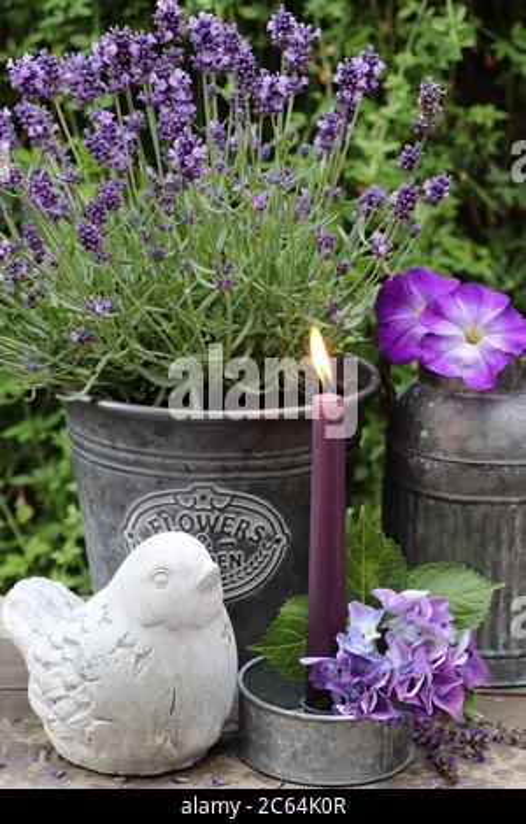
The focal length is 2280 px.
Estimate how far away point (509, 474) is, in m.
1.543
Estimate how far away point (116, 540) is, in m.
1.555
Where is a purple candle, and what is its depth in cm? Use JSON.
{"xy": [326, 518], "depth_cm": 139.5}
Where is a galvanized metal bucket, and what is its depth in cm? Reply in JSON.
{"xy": [202, 495], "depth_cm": 150.7}
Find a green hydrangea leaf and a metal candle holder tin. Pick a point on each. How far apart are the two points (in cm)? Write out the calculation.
Green hydrangea leaf: pixel (372, 560), depth ≈ 147.0 cm
Metal candle holder tin: pixel (312, 737), depth ≈ 139.9 cm
Gap across the image ≈ 11.1 cm
Depth gap = 147.0 − 139.9 = 7.1 cm
Total distance = √(gap across the image² + depth gap²) = √(11.1² + 7.1²) = 13.2 cm
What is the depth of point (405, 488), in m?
1.586
